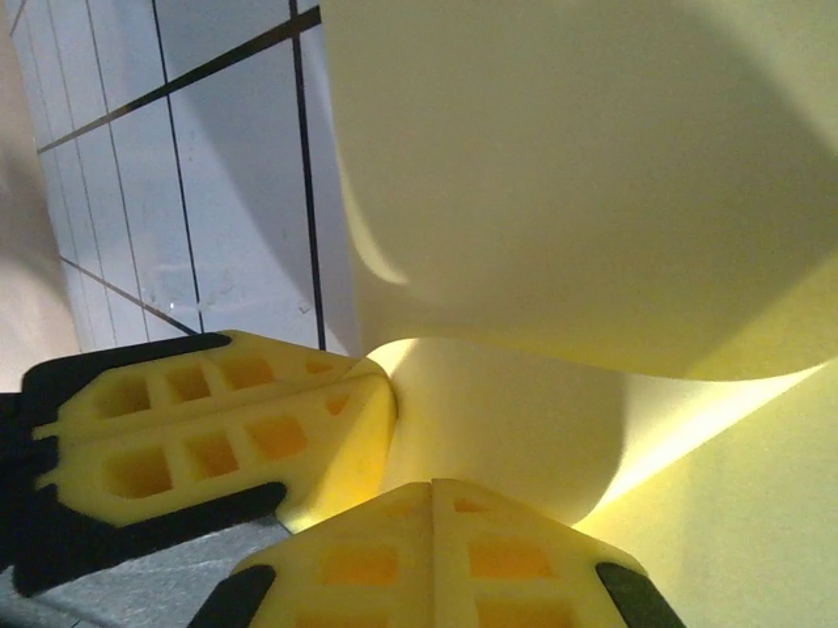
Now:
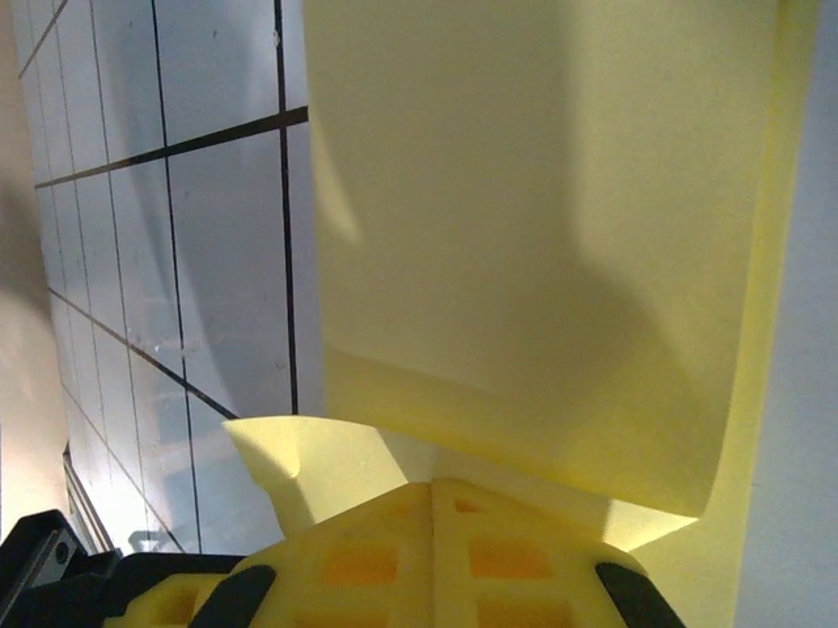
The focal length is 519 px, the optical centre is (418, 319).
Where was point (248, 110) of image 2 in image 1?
[254, 22]
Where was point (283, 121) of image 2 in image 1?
[295, 27]
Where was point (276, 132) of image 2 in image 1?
[288, 42]
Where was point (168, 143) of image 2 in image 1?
[168, 79]
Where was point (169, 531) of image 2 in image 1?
hidden
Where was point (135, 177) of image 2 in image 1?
[137, 123]
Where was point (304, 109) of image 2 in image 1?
[316, 9]
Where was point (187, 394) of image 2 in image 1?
hidden
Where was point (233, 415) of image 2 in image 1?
hidden
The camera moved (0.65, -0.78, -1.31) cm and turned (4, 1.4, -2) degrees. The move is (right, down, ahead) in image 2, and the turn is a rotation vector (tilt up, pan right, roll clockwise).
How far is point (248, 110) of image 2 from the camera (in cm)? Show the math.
Match in image 1: (254, 22)
Lens distortion: small
Corrected for the turn = (254, 22) rotated by (-4, -1.4, 2) degrees = (256, 61)
Shift in y = 61 − 110 = -49 px
Pixels from centre = 61 − 319 = -258 px
Depth = (focal length × move down − pixels from centre × move ahead) / shift = (519 × (-0.78) − (-258) × (-1.31)) / (-49) = (-404.82 − 337.98) / (-49) = -742.8 / (-49) = 15.2 cm
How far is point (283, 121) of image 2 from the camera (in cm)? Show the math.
Match in image 1: (295, 27)
Lens distortion: small
Corrected for the turn = (295, 27) rotated by (-4, -1.4, 2) degrees = (296, 67)
Shift in y = 67 − 121 = -54 px
Pixels from centre = 67 − 319 = -252 px
Depth = (focal length × move down − pixels from centre × move ahead) / shift = (519 × (-0.78) − (-252) × (-1.31)) / (-54) = (-404.82 − 330.12) / (-54) = -734.94 / (-54) = 13.6 cm
